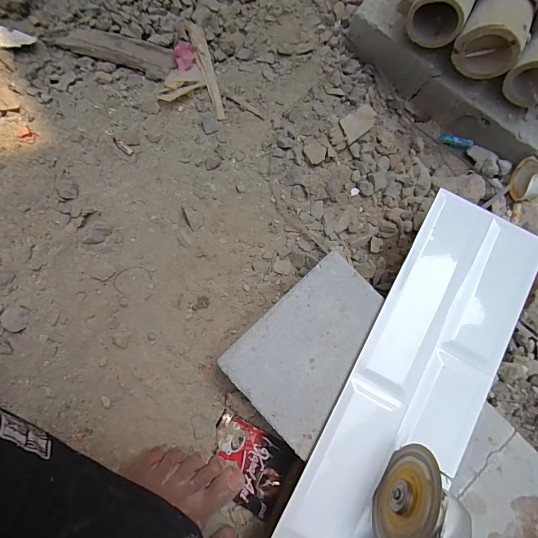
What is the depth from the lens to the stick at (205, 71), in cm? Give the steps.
Edge pixels: (193, 23), (222, 120)
Real size across the line of sight ≈ 16.0 cm
Apparent size = √((222 − 193)² + (120 − 23)²) = 101 px
Focal length ≈ 340 px
Distance = focal length × real size ÷ apparent size = 340 × 16.0 ÷ 101 = 53.9 cm
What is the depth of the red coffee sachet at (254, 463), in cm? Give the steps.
Edge pixels: (216, 423), (292, 466)
Real size across the line of sight ≈ 11.2 cm
Apparent size = √((292 − 216)² + (466 − 423)²) = 87 px
Distance = focal length × real size ÷ apparent size = 340 × 11.2 ÷ 87 = 43.8 cm
